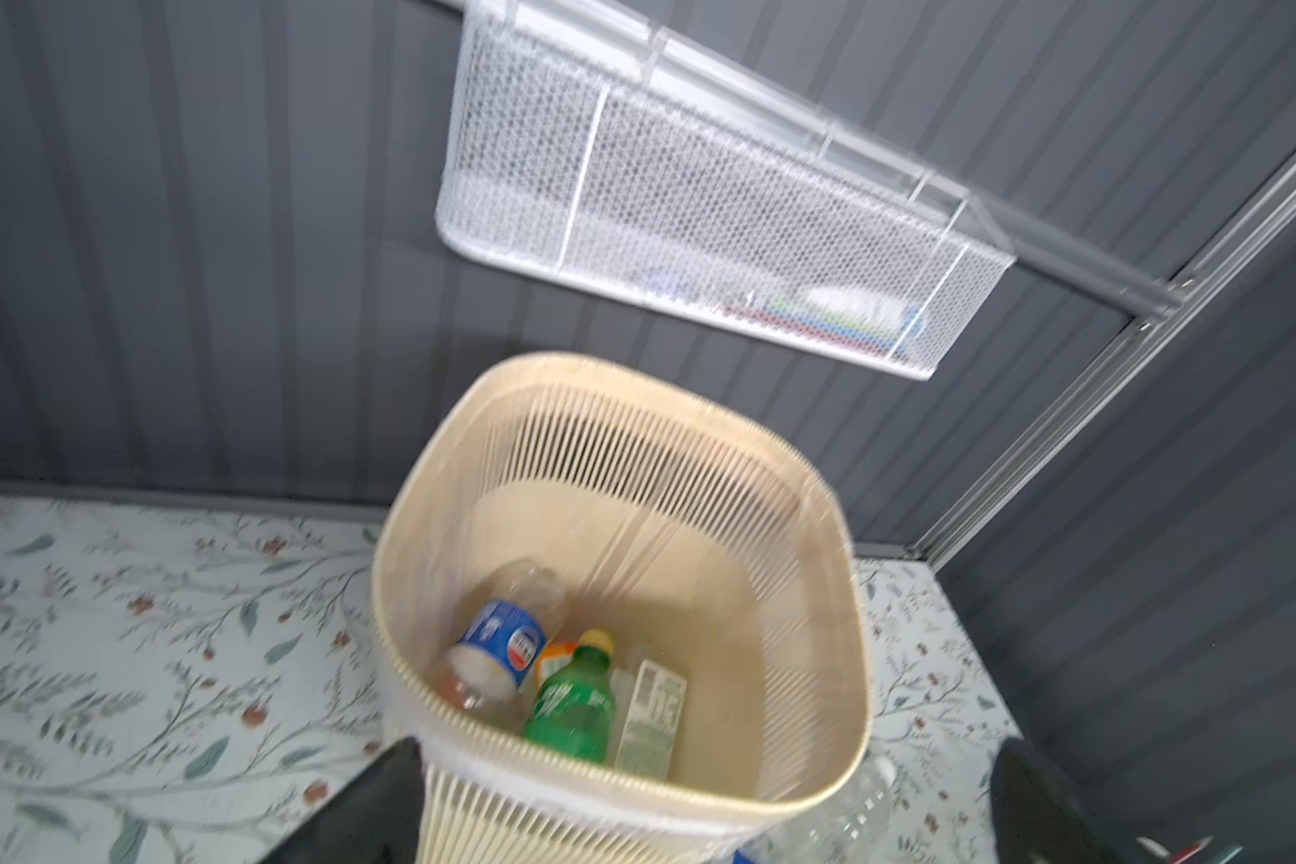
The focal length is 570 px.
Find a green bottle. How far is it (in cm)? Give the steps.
Position in the image: (570, 725)
Edges: (544, 682), (613, 701)
Apparent size = √((613 - 544)² + (701 - 682)²) = 72 px
Physical size ≈ 5.4 cm
Distance = focal length · physical size / apparent size = 570 · 5.4 / 72 = 42.8 cm
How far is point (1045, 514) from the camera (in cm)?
79.6
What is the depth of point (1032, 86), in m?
0.466
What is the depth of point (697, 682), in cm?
48.8
